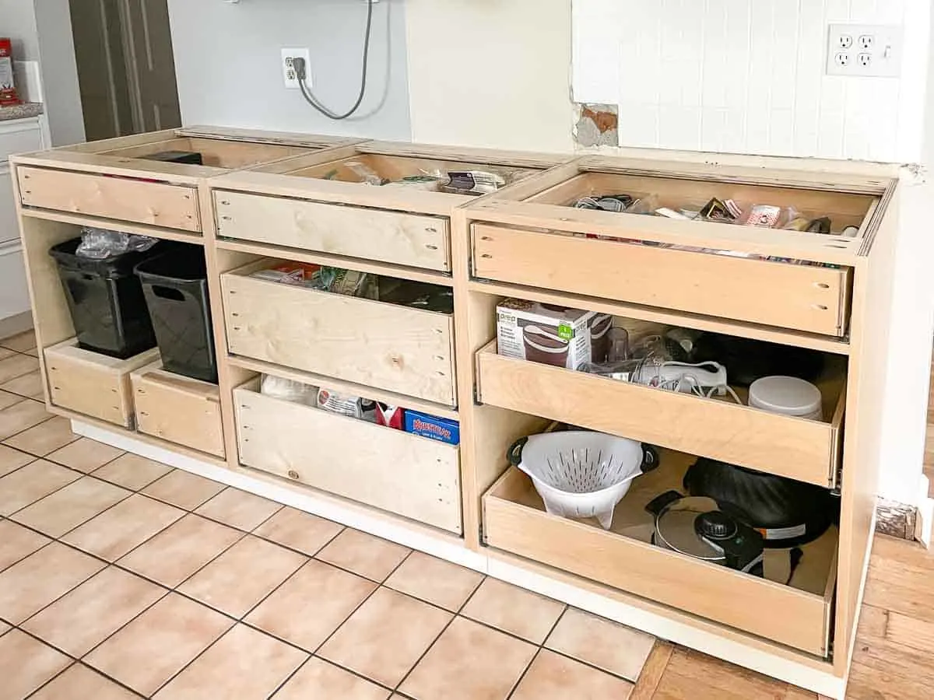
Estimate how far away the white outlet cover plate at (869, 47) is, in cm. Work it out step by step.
Edges: (825, 51), (901, 51)
Actual size ≈ 14.9 cm
Apparent size = 901 − 825 = 76 px
Focal length ≈ 950 px
Distance from the camera = focal length × actual size ÷ apparent size = 950 × 14.9 ÷ 76 = 186.2 cm
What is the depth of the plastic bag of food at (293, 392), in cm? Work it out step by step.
Edges: (260, 383), (317, 397)
Actual size ≈ 14.4 cm
Apparent size = √((317 − 260)² + (397 − 383)²) = 59 px
Distance from the camera = focal length × actual size ÷ apparent size = 950 × 14.4 ÷ 59 = 231.9 cm
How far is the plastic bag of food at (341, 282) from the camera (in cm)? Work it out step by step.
Edges: (313, 277), (378, 288)
Actual size ≈ 15.6 cm
Apparent size = √((378 − 313)² + (288 − 277)²) = 66 px
Distance from the camera = focal length × actual size ÷ apparent size = 950 × 15.6 ÷ 66 = 224.5 cm
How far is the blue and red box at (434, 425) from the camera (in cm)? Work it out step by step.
Edges: (402, 420), (459, 434)
Actual size ≈ 12.8 cm
Apparent size = √((459 − 402)² + (434 − 420)²) = 59 px
Distance from the camera = focal length × actual size ÷ apparent size = 950 × 12.8 ÷ 59 = 206.1 cm
